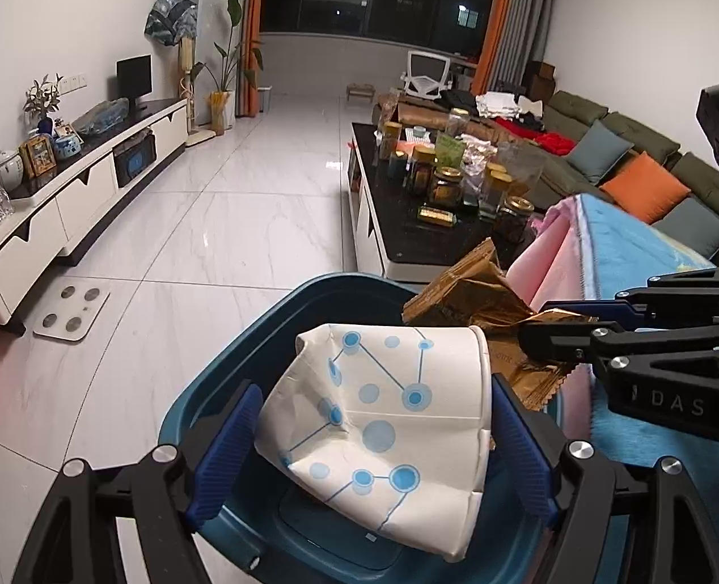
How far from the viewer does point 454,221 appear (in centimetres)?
91.6

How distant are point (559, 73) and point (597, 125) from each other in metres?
1.40

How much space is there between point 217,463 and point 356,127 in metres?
1.76

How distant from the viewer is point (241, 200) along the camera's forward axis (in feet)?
5.79

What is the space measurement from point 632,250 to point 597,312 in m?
0.19

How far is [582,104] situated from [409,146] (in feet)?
7.07

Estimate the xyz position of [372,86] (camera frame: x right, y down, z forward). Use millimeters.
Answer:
(160, -2759, 4108)

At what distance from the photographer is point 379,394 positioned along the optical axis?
0.342 feet

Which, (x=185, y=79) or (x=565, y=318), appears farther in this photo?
(x=185, y=79)

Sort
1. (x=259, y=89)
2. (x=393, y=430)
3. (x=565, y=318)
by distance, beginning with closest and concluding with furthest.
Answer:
(x=393, y=430) < (x=565, y=318) < (x=259, y=89)

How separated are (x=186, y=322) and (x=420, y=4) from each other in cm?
463.4

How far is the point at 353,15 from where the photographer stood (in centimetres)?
342.1

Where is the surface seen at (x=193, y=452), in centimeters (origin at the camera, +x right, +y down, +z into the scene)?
(-4.2, 4.0, 7.3)

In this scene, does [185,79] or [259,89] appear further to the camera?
[259,89]

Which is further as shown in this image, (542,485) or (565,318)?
(565,318)

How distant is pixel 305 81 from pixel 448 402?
486.9 centimetres

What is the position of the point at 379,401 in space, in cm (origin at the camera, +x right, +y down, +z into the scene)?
(0.6, 3.3, 10.3)

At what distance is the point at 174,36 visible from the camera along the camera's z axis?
1.92 metres

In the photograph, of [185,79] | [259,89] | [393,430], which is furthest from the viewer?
[259,89]

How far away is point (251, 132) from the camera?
2799 millimetres

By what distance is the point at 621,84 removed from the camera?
6.015 ft

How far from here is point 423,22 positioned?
137.79 inches

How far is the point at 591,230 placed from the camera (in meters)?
0.27
